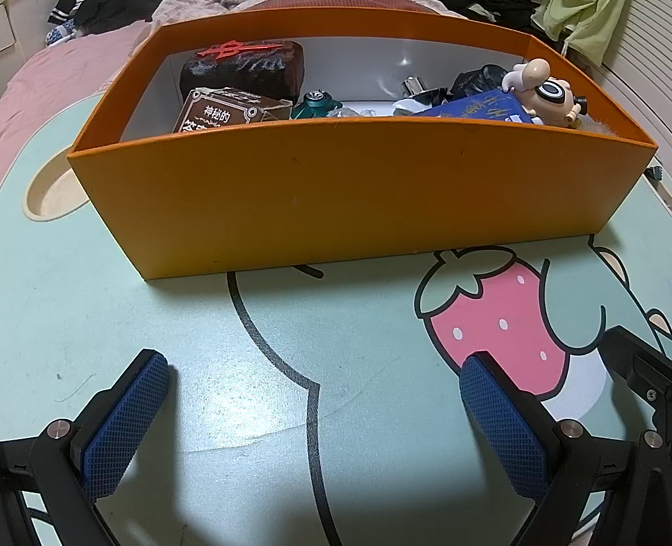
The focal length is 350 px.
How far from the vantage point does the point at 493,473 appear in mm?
96

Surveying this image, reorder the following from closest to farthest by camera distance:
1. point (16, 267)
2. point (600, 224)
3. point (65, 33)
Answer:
point (16, 267), point (600, 224), point (65, 33)

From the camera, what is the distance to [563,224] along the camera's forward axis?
14.2 cm

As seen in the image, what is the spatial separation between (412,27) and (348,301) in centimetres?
16.2

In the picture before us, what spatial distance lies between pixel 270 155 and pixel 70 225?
5.21 inches

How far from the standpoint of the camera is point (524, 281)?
0.14 metres

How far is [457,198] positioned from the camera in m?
0.11

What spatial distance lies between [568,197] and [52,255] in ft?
0.80

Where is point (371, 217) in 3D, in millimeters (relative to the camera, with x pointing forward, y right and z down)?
(117, 12, -19)

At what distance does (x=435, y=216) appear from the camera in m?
0.12

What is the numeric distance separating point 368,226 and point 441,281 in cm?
4.1

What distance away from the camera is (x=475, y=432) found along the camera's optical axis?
105mm

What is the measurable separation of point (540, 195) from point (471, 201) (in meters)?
0.03

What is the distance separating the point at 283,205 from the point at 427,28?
0.505 feet

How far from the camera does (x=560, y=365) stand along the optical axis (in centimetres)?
11.8

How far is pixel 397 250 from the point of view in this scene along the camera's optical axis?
13.8 centimetres

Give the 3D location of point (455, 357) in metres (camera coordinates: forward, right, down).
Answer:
(0.120, 0.044, 0.031)

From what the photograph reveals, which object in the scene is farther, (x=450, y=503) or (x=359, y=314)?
(x=359, y=314)

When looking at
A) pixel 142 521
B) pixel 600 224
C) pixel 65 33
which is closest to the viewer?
pixel 142 521

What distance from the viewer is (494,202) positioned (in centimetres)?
11.9

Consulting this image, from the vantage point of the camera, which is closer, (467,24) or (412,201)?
(412,201)

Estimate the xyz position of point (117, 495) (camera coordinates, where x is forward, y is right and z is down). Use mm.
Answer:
(82, -72, 78)

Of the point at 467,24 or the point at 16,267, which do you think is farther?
the point at 467,24
